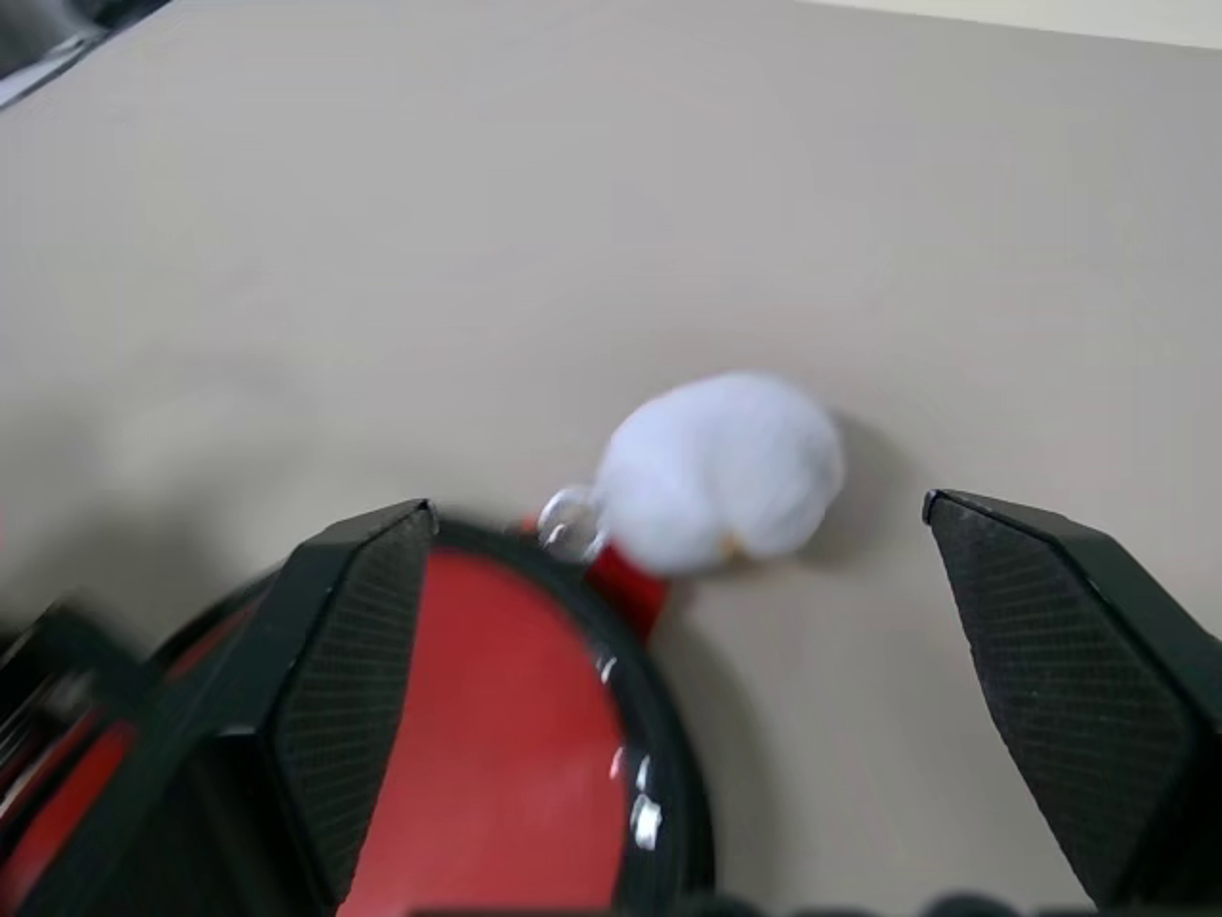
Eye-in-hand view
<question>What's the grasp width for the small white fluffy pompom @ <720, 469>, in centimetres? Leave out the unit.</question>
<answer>5.2</answer>
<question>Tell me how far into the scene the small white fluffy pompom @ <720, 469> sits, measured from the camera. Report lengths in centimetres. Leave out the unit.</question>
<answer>19.9</answer>
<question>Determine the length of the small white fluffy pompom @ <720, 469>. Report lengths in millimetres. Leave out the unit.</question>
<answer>74</answer>
